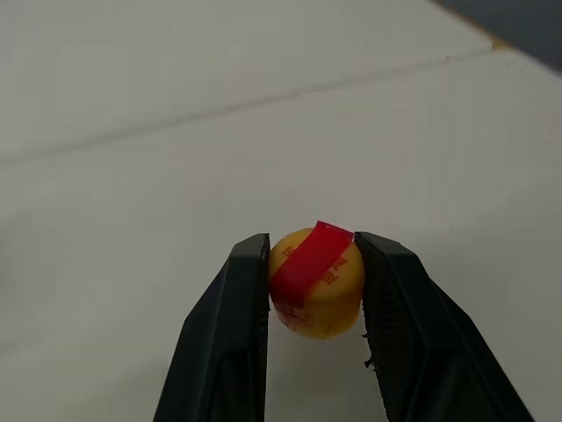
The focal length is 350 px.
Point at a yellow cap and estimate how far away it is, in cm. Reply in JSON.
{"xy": [316, 283], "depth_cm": 8.1}
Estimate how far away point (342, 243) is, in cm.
8.6
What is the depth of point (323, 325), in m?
0.086
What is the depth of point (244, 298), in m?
0.066
